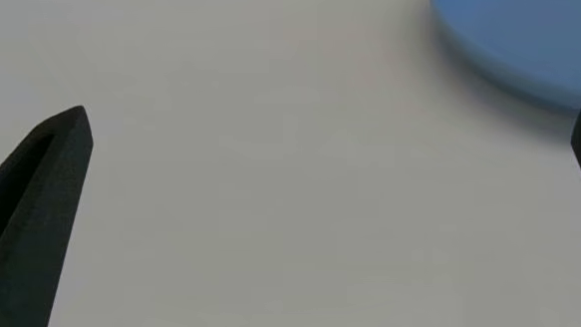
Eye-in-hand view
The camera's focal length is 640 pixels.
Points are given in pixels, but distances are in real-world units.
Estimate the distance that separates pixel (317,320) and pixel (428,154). 11.0 centimetres
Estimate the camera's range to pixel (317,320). 25.3 centimetres
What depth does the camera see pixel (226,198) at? 30.1 centimetres
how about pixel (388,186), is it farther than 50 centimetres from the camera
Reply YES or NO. NO
